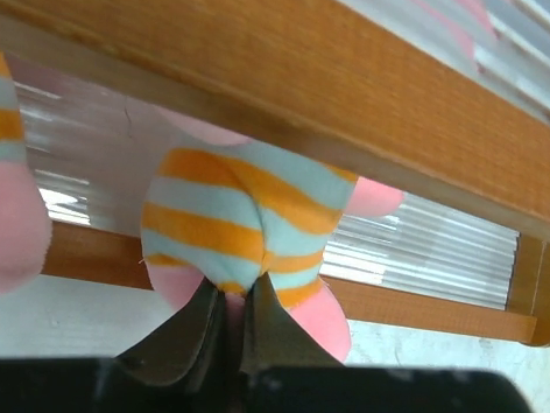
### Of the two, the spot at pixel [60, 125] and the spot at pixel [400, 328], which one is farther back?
The spot at pixel [400, 328] is deeper.

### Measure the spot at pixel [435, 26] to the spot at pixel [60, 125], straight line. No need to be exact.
Roughly 147 millimeters.

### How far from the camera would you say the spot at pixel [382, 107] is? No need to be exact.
The depth is 64 millimeters.

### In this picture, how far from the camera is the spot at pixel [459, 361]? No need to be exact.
It's roughly 326 millimeters from the lens.

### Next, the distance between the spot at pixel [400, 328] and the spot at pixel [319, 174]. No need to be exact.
Around 200 millimeters.

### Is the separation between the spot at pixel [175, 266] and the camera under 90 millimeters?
no

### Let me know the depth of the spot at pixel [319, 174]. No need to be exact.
Approximately 126 millimeters.

